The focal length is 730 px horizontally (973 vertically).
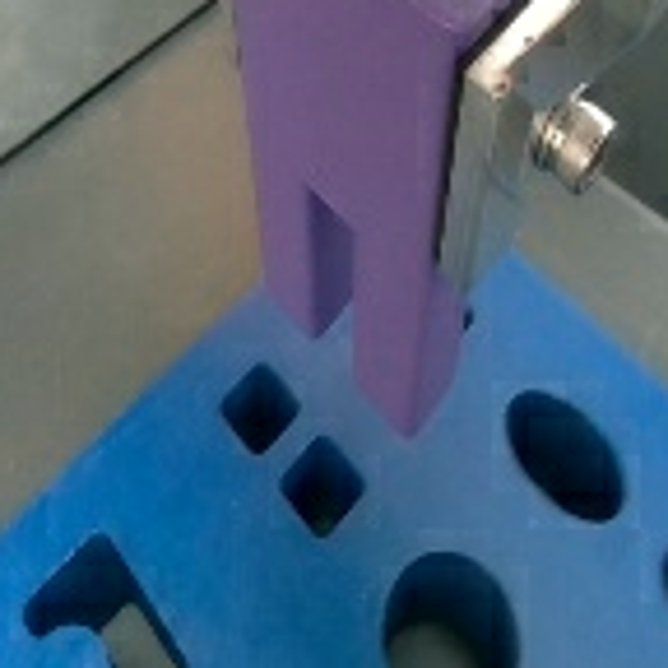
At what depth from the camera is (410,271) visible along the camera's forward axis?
0.142 m

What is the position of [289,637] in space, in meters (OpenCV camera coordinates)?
(-0.014, 0.070, 0.228)

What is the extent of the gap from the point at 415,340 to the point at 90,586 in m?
0.158

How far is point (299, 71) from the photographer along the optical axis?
0.441 ft

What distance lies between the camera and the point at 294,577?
23.7cm

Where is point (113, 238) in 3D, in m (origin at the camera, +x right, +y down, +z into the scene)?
(-0.112, -0.036, 0.366)

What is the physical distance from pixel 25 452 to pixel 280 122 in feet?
0.708

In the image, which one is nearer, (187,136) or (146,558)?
(146,558)

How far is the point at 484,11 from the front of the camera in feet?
0.342

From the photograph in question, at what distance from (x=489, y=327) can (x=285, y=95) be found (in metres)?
0.159

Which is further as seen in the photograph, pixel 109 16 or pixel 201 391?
pixel 109 16

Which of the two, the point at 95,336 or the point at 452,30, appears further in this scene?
the point at 95,336

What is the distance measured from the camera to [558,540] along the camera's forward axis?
243mm

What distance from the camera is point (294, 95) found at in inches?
5.50

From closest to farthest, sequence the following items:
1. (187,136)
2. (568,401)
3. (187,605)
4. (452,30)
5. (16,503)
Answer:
1. (452,30)
2. (187,605)
3. (568,401)
4. (16,503)
5. (187,136)

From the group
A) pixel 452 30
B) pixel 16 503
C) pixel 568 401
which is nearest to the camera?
pixel 452 30

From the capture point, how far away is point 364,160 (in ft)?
0.439

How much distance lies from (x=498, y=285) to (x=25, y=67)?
0.274 meters

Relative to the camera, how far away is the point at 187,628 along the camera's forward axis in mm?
229

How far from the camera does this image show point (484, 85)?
0.330 feet

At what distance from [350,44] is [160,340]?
23.7cm

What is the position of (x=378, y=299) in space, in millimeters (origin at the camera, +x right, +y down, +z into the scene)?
(9, -6, 155)

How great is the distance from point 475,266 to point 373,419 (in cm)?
13.7
